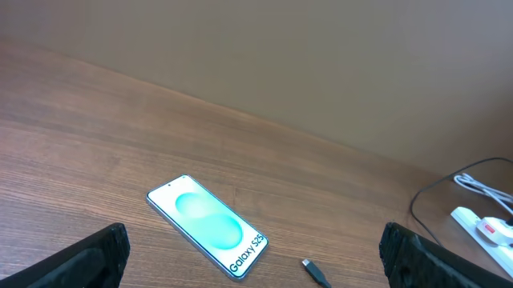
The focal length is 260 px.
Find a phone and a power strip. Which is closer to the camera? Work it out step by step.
Phone: pixel (223, 236), depth ≈ 30.2 cm
Power strip: pixel (466, 217), depth ≈ 55.7 cm
Comparison: 30.2 < 55.7
Closer: phone
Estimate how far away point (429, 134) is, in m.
0.710
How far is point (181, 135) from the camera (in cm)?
44.9
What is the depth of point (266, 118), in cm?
64.8
